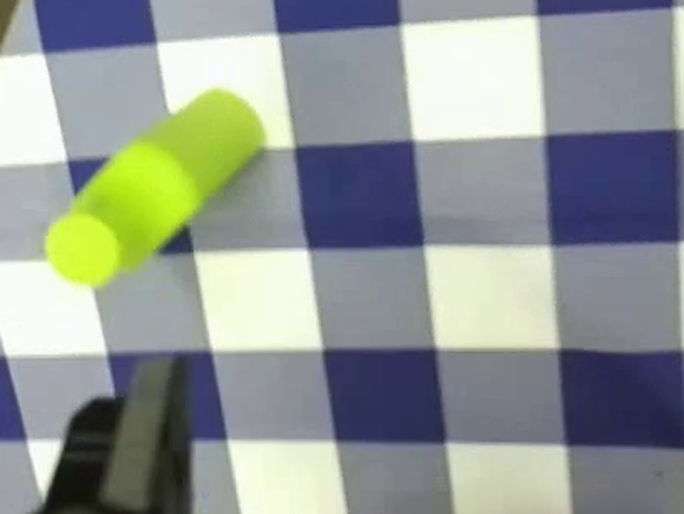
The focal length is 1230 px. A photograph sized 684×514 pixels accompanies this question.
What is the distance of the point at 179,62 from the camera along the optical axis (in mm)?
435

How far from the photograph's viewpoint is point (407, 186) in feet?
1.426

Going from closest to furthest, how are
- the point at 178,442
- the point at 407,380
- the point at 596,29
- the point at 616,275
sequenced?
the point at 178,442, the point at 596,29, the point at 616,275, the point at 407,380

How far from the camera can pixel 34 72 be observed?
448 millimetres

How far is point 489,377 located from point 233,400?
101 mm

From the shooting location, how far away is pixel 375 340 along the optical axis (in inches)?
18.06

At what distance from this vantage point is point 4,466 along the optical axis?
519mm

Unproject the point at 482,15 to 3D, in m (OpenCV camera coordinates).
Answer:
(0.046, -0.080, 0.408)

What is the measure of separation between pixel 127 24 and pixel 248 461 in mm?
178

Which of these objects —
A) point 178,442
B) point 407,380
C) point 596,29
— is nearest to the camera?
point 178,442

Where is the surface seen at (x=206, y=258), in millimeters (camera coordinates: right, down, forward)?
(-52, 1, 462)

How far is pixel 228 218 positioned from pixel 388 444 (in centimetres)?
10.7

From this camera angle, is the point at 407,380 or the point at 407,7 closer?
the point at 407,7

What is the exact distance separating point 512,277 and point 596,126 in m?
0.062

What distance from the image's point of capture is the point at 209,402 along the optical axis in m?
0.484

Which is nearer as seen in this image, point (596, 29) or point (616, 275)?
point (596, 29)

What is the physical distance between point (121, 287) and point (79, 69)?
86 mm

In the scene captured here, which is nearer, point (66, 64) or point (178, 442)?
point (178, 442)

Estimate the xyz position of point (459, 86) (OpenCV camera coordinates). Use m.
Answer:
(0.039, -0.058, 0.418)

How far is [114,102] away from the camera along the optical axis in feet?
1.463

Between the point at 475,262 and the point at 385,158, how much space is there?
0.049 meters

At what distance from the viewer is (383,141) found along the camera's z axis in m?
0.431

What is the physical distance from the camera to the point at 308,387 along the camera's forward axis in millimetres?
471
